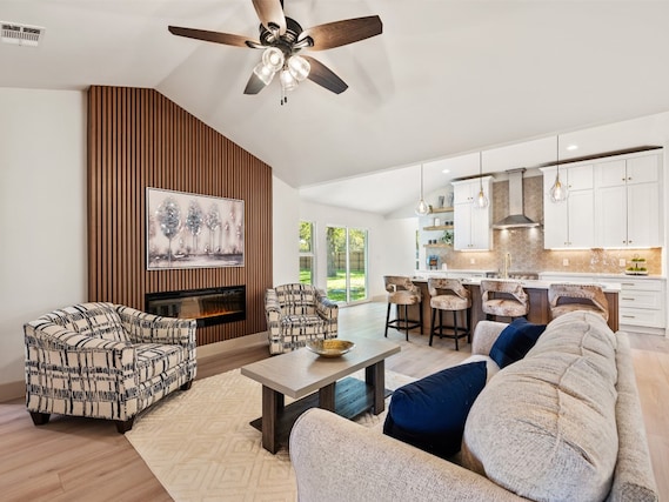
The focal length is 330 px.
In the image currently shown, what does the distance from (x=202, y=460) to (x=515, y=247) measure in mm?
6563

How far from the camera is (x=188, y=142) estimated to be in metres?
4.00

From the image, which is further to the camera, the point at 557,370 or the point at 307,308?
the point at 307,308

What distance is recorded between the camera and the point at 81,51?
2708mm

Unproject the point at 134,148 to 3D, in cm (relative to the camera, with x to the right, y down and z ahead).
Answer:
(-214, -110, 356)

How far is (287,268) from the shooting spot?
5202mm

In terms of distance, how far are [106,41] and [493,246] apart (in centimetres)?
685

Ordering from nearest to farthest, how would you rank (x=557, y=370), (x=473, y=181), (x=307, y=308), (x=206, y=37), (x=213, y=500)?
(x=557, y=370) < (x=213, y=500) < (x=206, y=37) < (x=307, y=308) < (x=473, y=181)

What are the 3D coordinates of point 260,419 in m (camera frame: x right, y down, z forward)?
(-0.55, 1.26, 2.47)

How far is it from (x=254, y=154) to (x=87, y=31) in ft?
7.57

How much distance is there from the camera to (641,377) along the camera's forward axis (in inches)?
130

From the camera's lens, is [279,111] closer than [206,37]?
No

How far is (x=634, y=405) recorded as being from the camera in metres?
1.02

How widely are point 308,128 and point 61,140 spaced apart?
2.45m

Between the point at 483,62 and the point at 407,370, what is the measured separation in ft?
9.66

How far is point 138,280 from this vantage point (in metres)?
3.58

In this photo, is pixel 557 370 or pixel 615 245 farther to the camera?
pixel 615 245

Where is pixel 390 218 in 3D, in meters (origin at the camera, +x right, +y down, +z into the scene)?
(1.59, -0.92, 9.20)

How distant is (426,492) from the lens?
0.80 m

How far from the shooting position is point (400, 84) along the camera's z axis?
3.00 m

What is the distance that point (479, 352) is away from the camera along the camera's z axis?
8.63 feet

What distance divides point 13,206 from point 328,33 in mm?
3101

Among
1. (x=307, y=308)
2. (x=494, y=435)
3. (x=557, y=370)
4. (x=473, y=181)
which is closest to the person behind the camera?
(x=494, y=435)
